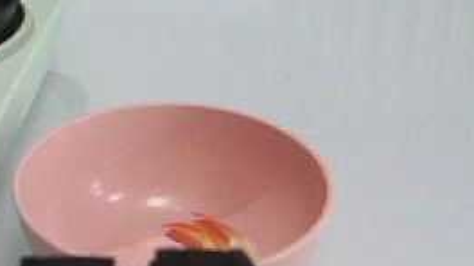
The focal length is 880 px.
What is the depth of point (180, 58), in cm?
62.0
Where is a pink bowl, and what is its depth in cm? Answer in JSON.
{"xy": [124, 171], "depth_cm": 42.3}
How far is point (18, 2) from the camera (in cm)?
50.2
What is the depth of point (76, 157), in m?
0.407
